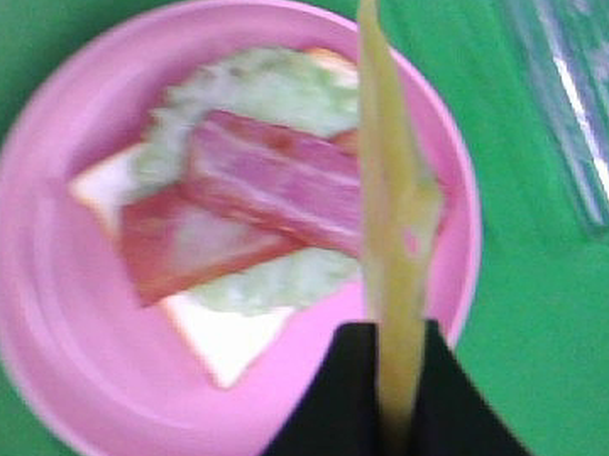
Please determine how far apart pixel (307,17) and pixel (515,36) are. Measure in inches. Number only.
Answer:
5.1
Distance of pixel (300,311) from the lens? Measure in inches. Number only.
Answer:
15.1
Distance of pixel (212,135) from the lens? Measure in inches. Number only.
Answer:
13.8
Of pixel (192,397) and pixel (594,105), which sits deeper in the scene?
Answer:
pixel (594,105)
